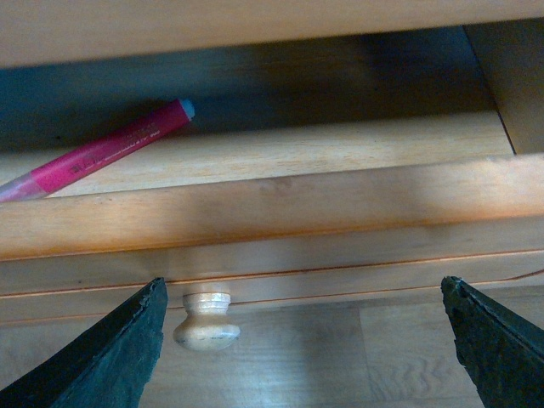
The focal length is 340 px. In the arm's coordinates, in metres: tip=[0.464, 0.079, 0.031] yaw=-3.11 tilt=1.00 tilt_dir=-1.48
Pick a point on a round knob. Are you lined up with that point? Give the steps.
Round knob: at (207, 321)
Going straight down, the gripper lands at: (299, 283)
Gap right in the picture ≈ -0.030 m
Gap up in the picture ≈ -0.008 m
Picture right, in the arm's axes = (cos(yaw), sin(yaw)) = (cos(-3.11), sin(-3.11)) = (-1.000, -0.032)
Picture up, in the arm's axes = (-sin(yaw), cos(yaw)) = (0.032, -1.000)
Move = gap right × picture right + gap up × picture up = -0.030 × (-1.000, -0.032) + (-0.008) × (0.032, -1.000) = (0.030, 0.009) m
New position = tip + move = (0.464, 0.079) + (0.030, 0.009) = (0.494, 0.088) m
Length of the move = √(0.030² + 0.009²) = 0.031 m
Lined up (within 0.02 m)? 0.031 ≥ 0.02, so no
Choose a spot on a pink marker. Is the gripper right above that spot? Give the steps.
Pink marker: at (102, 153)
Going straight down, the gripper lands at: (299, 283)
Gap right in the picture ≈ -0.109 m
Gap up in the picture ≈ 0.087 m
Picture right, in the arm's axes = (cos(yaw), sin(yaw)) = (cos(-3.11), sin(-3.11)) = (-1.000, -0.032)
Picture up, in the arm's axes = (-sin(yaw), cos(yaw)) = (0.032, -1.000)
Move = gap right × picture right + gap up × picture up = -0.109 × (-1.000, -0.032) + 0.087 × (0.032, -1.000) = (0.112, -0.084) m
New position = tip + move = (0.464, 0.079) + (0.112, -0.084) = (0.576, -0.005) m
Length of the move = √(0.112² + (-0.084)²) = 0.140 m
Lined up (within 0.02 m)? 0.140 ≥ 0.02, so no
